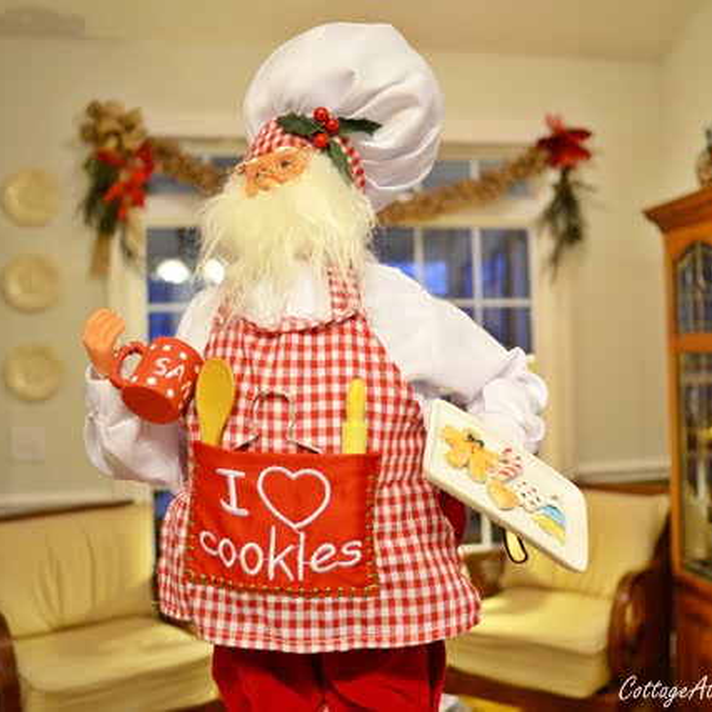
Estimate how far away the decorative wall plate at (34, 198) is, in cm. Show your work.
Edges: (0, 198), (62, 198)
Real size parallel to the image plane ≈ 24.3 cm
Size in pixels = 62 − 0 = 62 px
Focal length ≈ 960 px
Depth = focal length × real size ÷ size in pixels = 960 × 24.3 ÷ 62 = 376.3 cm
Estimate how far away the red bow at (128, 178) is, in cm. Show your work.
Edges: (152, 150), (113, 215)
Real size parallel to the image plane ≈ 28.8 cm
Size in pixels = √((152 − 113)² + (215 − 150)²) = 76 px
Depth = focal length × real size ÷ size in pixels = 960 × 28.8 ÷ 76 = 363.8 cm
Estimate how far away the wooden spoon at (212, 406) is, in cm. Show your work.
Edges: (222, 359), (204, 443)
Real size parallel to the image plane ≈ 10.9 cm
Size in pixels = √((222 − 204)² + (443 − 359)²) = 86 px
Depth = focal length × real size ÷ size in pixels = 960 × 10.9 ÷ 86 = 121.7 cm
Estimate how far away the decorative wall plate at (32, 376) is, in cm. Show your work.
Edges: (2, 372), (64, 372)
Real size parallel to the image plane ≈ 23.8 cm
Size in pixels = 64 − 2 = 62 px
Depth = focal length × real size ÷ size in pixels = 960 × 23.8 ÷ 62 = 368.5 cm
